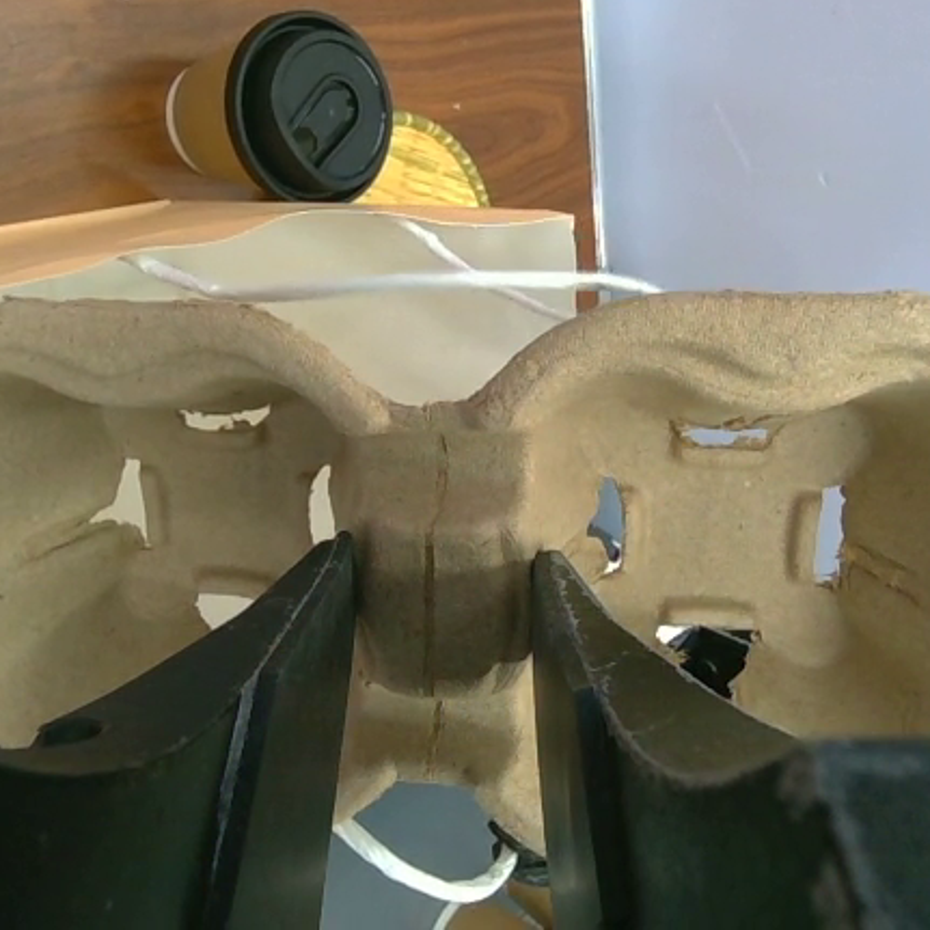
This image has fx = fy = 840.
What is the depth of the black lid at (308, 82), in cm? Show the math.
Actual size ≈ 8.4 cm
Edges: (308, 11), (308, 199)
Apparent size = 199 - 11 = 188 px
Distance from the camera = focal length · actual size / apparent size = 840 · 8.4 / 188 = 37.5 cm
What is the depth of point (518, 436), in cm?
13.3
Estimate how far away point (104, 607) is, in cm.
16.8
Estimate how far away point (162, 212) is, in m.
0.419
